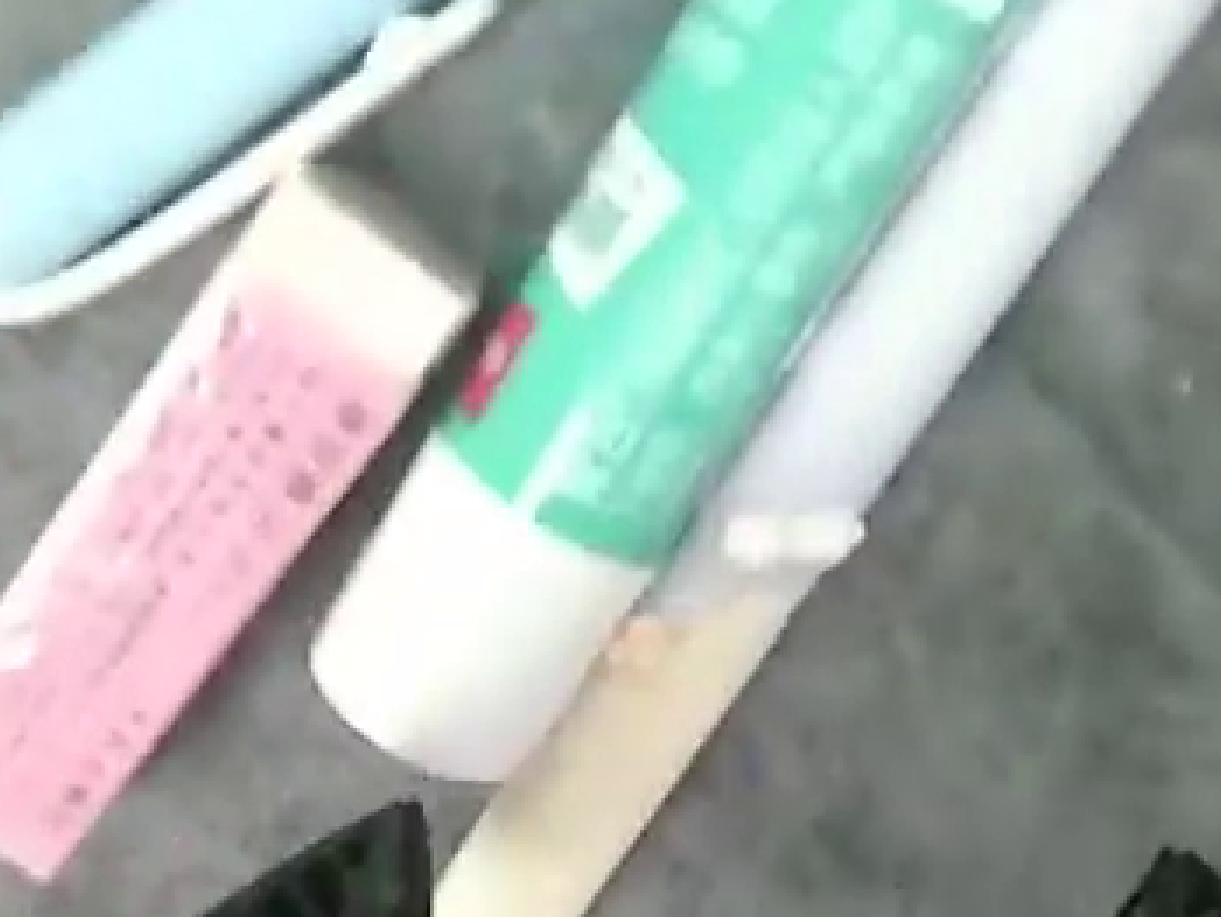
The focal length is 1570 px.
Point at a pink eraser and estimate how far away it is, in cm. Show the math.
Location: (169, 561)
Edge pixels: (83, 477), (267, 599)
Apparent size = √((267 - 83)² + (599 - 477)²) = 221 px
Real size ≈ 1.6 cm
Distance = focal length · real size / apparent size = 1570 · 1.6 / 221 = 11.4 cm
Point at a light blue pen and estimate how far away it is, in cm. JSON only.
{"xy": [190, 106], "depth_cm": 11.8}
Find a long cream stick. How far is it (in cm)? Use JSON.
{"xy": [1061, 89], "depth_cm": 11.1}
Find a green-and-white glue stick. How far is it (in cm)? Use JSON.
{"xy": [694, 264], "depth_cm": 11.0}
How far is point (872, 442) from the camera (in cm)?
12.6
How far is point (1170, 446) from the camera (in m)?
0.13
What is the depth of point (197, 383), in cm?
11.6
